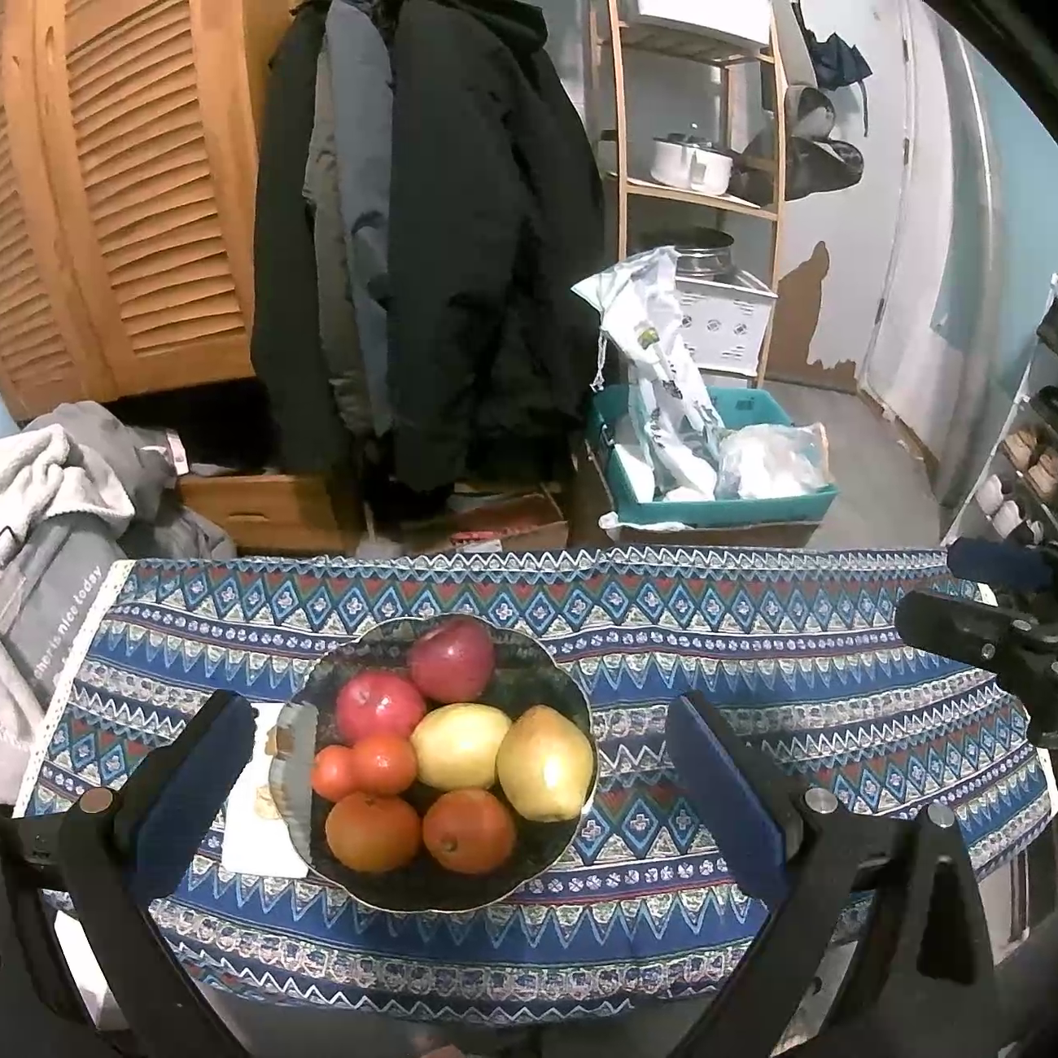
- Hey, which is nearer the camera, the pear at (x=544, y=758) or the red apple at (x=453, y=659)?
- The pear
- Determine the physical width of the red apple at (x=453, y=659).
- 6.5 cm
